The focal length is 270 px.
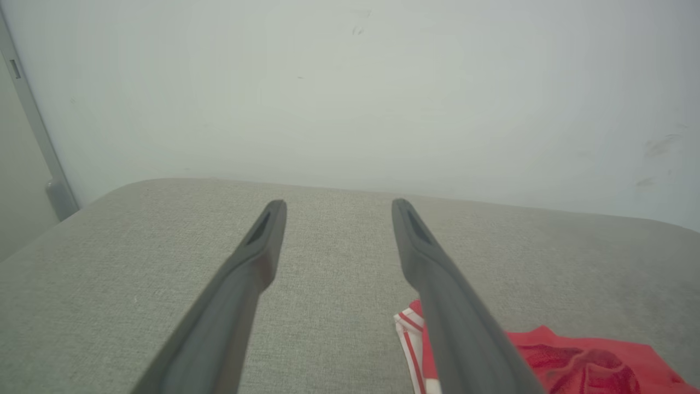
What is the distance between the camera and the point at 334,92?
557 millimetres

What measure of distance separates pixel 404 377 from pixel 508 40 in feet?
1.934

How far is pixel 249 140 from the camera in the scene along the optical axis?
610 mm

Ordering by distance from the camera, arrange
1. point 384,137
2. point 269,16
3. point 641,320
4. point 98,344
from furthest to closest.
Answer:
point 384,137 → point 269,16 → point 641,320 → point 98,344

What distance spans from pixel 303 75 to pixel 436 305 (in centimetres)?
55.2

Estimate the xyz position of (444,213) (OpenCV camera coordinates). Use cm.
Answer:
(15.2, 4.2, 42.5)

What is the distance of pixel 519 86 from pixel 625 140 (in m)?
0.304

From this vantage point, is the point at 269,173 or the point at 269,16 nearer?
the point at 269,16

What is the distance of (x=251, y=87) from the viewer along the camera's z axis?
557 millimetres

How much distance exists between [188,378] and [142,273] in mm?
289

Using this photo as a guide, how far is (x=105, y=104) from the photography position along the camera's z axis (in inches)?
23.03

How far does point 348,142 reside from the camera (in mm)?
604

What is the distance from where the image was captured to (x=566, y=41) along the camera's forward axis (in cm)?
50.2

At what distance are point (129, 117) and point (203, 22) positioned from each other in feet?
0.947

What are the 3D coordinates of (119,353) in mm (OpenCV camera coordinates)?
(-177, 129, 196)

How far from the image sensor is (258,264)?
0.247 feet

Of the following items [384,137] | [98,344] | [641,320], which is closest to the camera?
[98,344]

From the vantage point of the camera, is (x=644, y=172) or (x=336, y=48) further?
(x=644, y=172)

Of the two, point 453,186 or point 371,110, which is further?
point 453,186

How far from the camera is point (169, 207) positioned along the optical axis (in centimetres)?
38.2

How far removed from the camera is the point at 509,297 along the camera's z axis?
27.5 cm

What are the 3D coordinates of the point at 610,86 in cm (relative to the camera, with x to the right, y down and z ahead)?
(55.1, -21.1, 53.5)

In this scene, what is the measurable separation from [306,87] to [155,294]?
446mm
